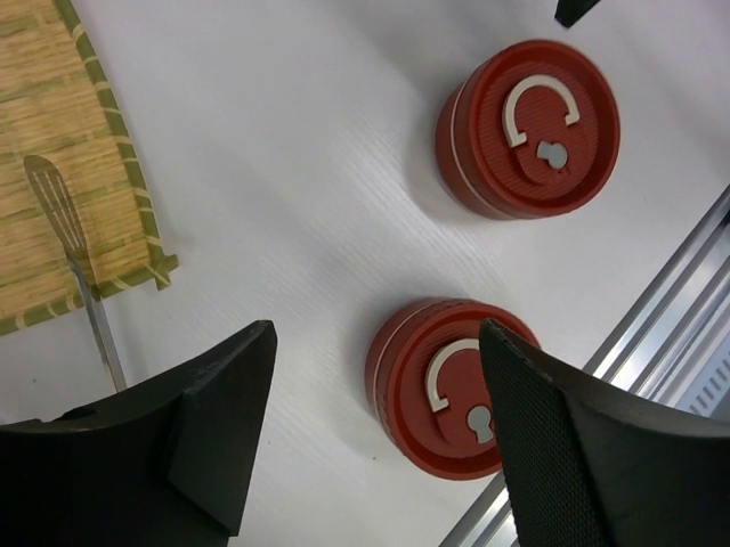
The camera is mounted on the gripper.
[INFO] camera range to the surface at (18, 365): 272 mm.
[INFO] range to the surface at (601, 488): 68 mm.
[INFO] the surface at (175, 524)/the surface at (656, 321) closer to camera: The surface at (175, 524).
